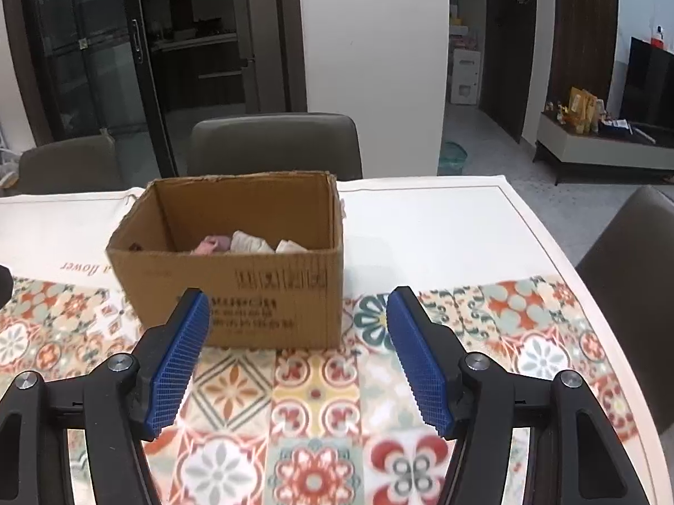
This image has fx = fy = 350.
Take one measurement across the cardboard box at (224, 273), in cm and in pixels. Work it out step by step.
Physical size: about 20.4 cm
Opposite edges: (224, 175), (224, 348)
Apparent size = 348 - 175 = 173 px
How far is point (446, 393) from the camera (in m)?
0.068
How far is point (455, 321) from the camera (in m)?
0.376
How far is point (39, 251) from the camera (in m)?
0.544
